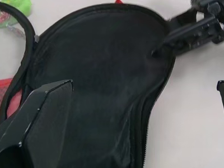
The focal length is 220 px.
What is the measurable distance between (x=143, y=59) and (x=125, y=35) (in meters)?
0.049

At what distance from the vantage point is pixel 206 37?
0.233 m

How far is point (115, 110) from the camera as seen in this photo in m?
0.229

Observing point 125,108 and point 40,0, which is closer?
point 125,108

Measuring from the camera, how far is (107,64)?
264 millimetres

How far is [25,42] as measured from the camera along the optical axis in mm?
301

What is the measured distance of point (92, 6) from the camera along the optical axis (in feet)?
1.096

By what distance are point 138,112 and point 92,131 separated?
49mm

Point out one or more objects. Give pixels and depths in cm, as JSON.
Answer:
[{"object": "case", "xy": [99, 79], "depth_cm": 25.2}]

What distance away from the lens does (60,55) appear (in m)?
0.279

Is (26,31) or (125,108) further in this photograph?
(26,31)

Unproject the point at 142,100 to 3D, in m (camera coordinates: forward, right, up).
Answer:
(0.233, 0.032, -0.017)

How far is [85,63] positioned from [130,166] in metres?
0.129

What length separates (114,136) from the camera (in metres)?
0.212

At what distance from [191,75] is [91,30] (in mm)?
148

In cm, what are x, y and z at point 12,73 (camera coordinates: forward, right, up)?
(26.7, -11.8, 1.2)

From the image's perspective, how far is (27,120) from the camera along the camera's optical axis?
67 mm

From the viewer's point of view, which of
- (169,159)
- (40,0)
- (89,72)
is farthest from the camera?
(40,0)
